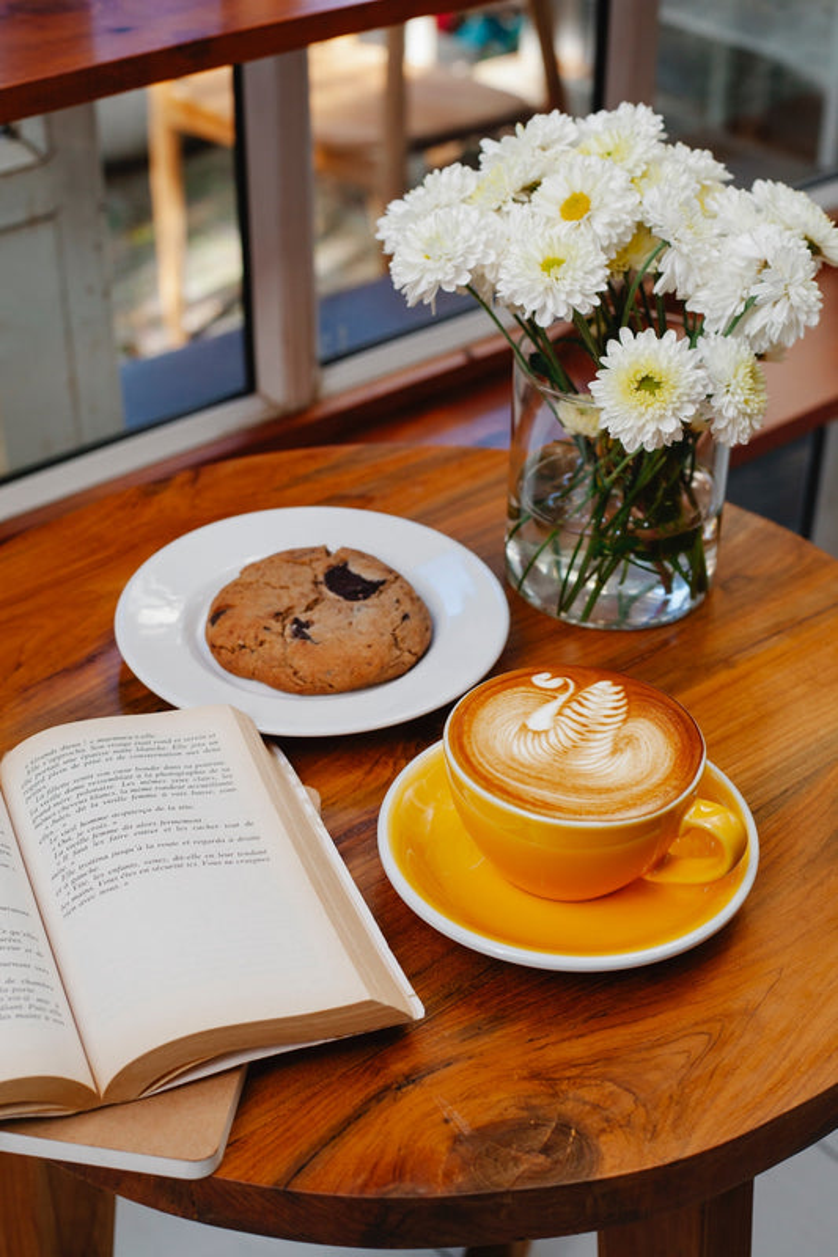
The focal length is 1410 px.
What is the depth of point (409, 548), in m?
1.002
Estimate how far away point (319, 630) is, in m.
0.959
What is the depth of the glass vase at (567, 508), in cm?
102.5
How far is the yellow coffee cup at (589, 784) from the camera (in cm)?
75.6
